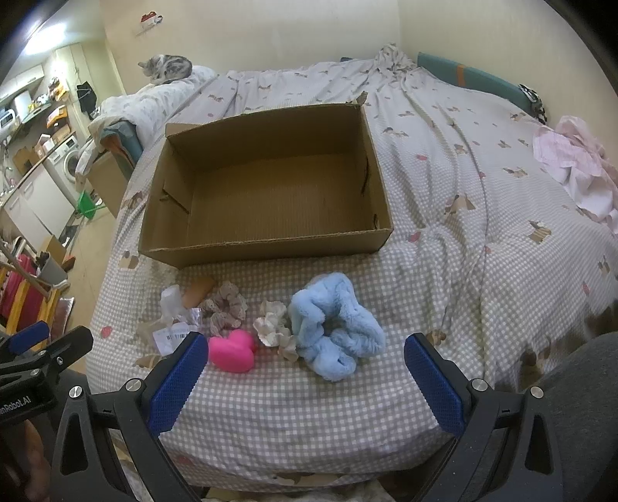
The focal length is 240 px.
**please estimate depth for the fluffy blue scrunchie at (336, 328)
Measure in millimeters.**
208 millimeters.

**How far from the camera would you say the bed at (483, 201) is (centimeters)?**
30.9 centimeters.

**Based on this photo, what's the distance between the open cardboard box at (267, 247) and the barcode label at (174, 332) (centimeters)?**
14.1 centimeters.

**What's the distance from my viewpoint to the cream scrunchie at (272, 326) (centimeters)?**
21.7 centimeters.

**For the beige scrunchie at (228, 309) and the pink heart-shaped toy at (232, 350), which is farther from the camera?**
The beige scrunchie.

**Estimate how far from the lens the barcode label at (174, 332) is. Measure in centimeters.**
22.6 centimeters.

